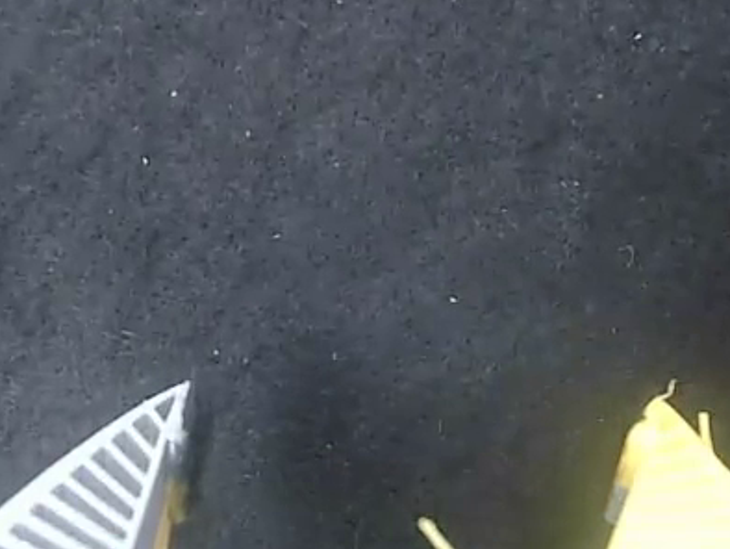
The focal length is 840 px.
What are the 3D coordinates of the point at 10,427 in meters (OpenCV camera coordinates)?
(-0.063, 0.027, 0.145)

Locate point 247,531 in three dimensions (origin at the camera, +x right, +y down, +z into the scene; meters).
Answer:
(-0.021, 0.046, 0.151)

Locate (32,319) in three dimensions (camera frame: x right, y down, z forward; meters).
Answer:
(-0.059, 0.008, 0.145)

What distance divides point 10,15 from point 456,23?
8.0 centimetres

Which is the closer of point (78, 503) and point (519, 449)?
point (78, 503)

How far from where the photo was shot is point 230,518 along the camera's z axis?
0.15 m

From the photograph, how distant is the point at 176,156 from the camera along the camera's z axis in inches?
5.87

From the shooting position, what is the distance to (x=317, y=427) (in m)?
0.15

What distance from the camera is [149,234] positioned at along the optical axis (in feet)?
0.49

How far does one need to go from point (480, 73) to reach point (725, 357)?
2.73 inches

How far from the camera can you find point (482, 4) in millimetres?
157

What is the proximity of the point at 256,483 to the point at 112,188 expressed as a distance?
0.06 meters

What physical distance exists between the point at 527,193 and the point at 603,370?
3.5 cm

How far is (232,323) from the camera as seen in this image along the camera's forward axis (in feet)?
0.49

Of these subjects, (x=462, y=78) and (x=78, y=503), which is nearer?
(x=78, y=503)

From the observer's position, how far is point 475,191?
6.18 inches

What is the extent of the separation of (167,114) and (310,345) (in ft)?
0.16

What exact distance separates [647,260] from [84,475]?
4.27 inches

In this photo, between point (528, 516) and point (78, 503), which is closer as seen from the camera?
point (78, 503)

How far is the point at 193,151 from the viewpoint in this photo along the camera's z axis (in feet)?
0.49

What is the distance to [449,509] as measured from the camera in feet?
0.51
